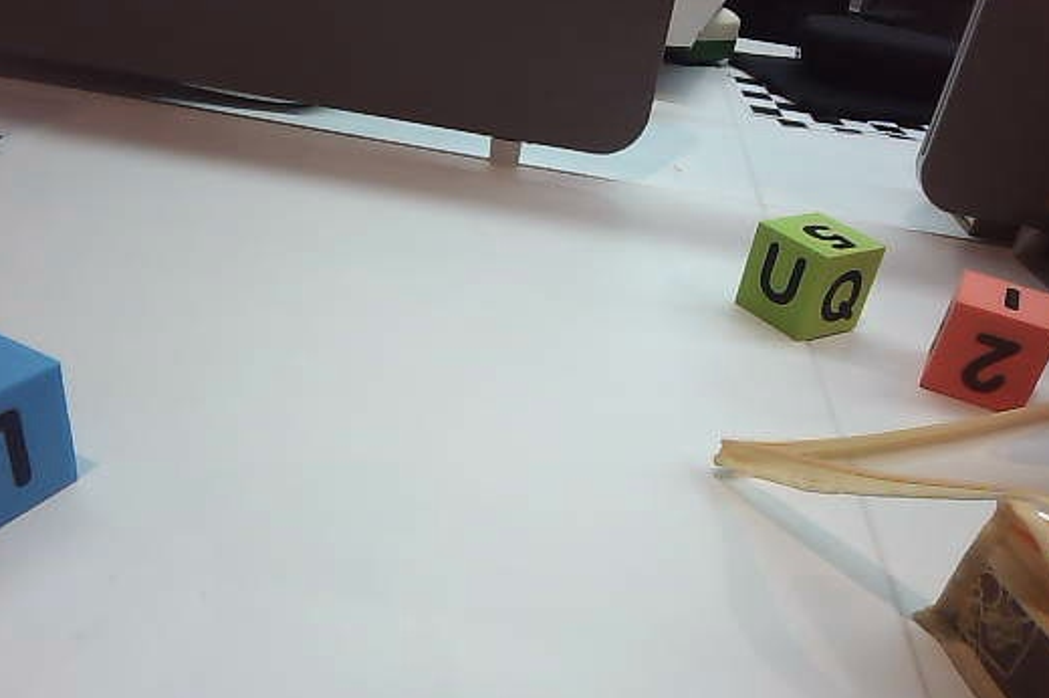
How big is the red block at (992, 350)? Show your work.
True size: about 6.6 cm
Opposite edges: (976, 402), (1013, 284)
Size in the image = sqrt((1013 - 976)^2 + (402 - 284)^2) = 124 px
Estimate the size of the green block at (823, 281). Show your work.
True size: about 7.0 cm
Opposite edges: (750, 254), (867, 298)
Size in the image = sqrt((867 - 750)^2 + (298 - 254)^2) = 125 px
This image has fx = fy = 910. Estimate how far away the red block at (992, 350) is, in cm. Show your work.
Distance from the camera = focal length * true size / size in the image = 910 * 6.6 / 124 = 48.4 cm
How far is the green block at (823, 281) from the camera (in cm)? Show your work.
Distance from the camera = focal length * true size / size in the image = 910 * 7.0 / 125 = 51.0 cm
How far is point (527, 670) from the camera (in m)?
0.289
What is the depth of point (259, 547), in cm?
31.9
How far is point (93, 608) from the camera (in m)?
0.287
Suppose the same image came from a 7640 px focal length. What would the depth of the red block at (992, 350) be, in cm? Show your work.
Distance from the camera = focal length * true size / size in the image = 7640 * 6.6 / 124 = 406.6 cm
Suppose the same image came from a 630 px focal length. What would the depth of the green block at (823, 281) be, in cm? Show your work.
Distance from the camera = focal length * true size / size in the image = 630 * 7.0 / 125 = 35.3 cm
